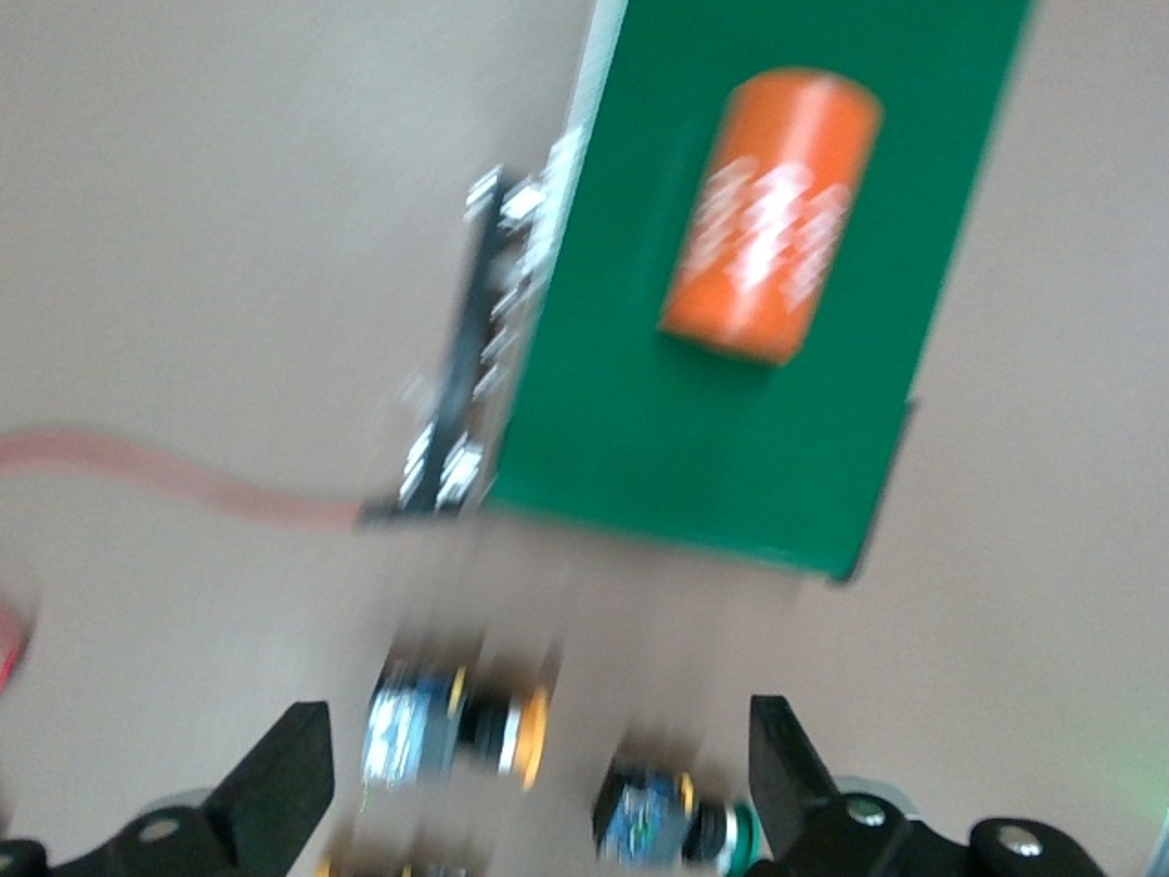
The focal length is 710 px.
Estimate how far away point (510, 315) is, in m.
0.251
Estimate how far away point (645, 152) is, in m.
0.240
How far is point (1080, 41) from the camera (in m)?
0.337
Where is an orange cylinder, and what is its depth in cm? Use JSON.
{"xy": [786, 172], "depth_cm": 22.2}
